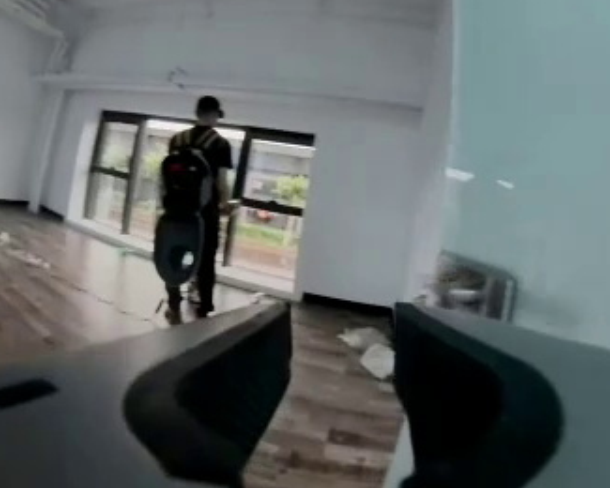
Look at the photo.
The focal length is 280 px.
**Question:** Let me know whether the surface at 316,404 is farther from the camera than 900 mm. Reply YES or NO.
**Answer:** YES

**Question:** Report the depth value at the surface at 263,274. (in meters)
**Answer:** ~3.499 m

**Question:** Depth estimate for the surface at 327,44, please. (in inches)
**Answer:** ~98.6 in

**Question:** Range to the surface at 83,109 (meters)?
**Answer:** ~3.550 m

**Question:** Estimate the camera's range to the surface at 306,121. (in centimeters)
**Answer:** ~284.0 cm

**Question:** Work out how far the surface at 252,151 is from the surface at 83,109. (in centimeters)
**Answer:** ~302.7 cm

